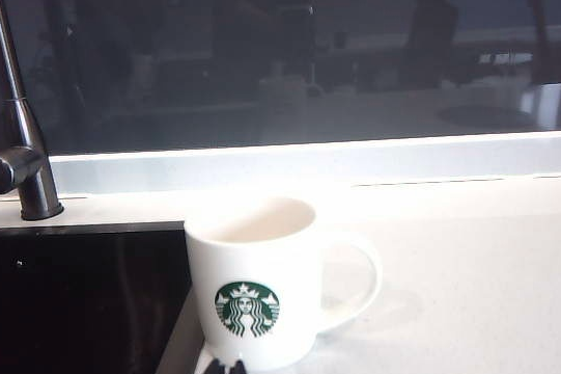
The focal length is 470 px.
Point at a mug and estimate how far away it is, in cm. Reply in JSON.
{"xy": [254, 250], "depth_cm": 26.0}
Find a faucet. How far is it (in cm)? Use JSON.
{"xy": [22, 166], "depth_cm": 52.3}
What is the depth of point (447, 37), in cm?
57.7
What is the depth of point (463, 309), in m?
0.344
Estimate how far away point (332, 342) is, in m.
0.317
